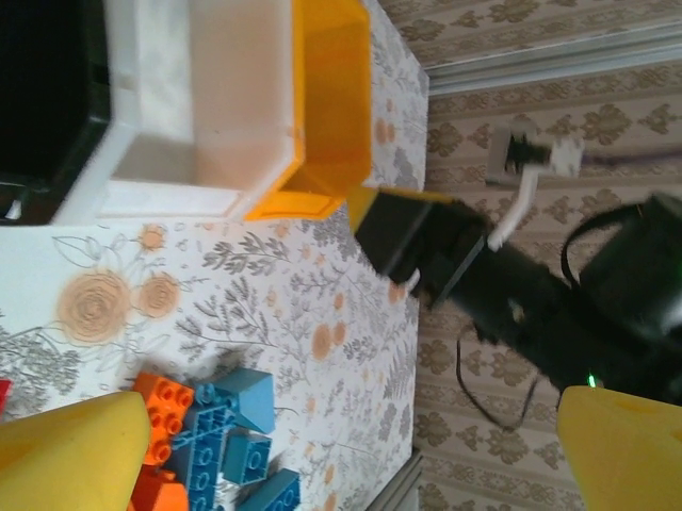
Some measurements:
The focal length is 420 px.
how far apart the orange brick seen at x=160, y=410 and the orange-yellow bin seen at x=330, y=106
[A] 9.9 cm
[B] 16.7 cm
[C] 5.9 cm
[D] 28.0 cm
D
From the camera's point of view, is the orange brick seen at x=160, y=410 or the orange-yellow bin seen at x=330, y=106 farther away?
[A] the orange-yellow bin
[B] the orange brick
A
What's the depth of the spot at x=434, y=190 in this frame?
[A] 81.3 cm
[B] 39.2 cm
A
